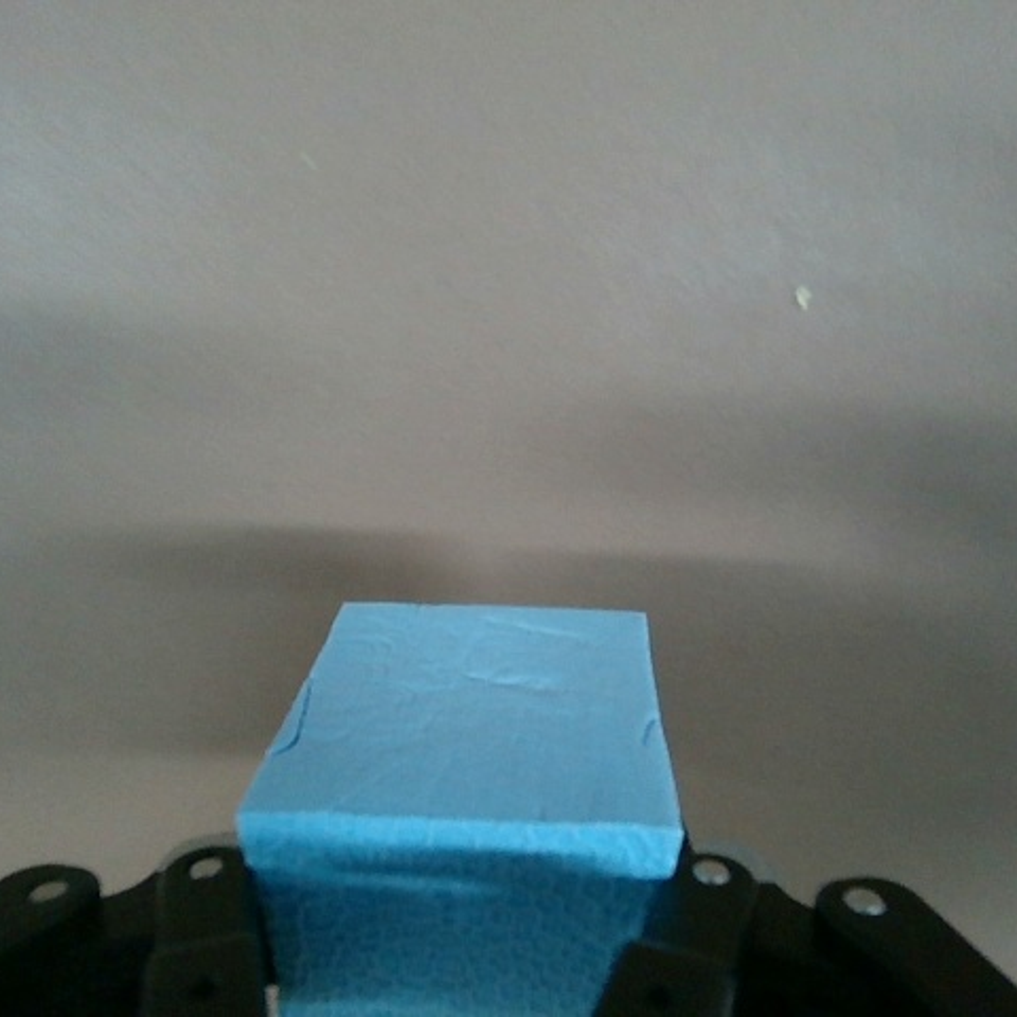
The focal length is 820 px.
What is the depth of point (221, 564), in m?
0.243
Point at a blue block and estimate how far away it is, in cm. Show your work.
Position in the image: (458, 825)
Edges: (240, 807), (679, 814)
Span in the image = sqrt((679 - 240)**2 + (814 - 807)**2) = 439 px
Physical span ~ 6.0 cm
Depth = focal length * physical span / span in the image = 820 * 6.0 / 439 = 11.2 cm
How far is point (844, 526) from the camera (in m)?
0.256
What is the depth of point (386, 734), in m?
0.127
